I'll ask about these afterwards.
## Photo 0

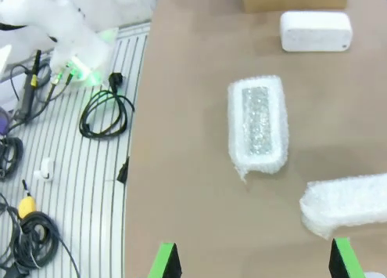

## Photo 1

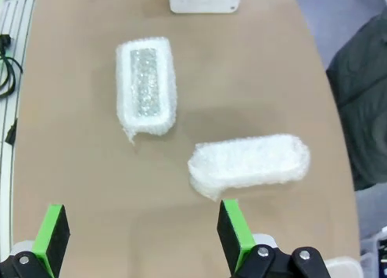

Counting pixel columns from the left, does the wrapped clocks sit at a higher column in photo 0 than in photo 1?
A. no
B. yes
B
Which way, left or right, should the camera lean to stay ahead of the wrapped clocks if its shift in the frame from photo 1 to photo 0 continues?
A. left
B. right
B
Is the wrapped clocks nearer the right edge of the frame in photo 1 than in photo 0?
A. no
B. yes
A
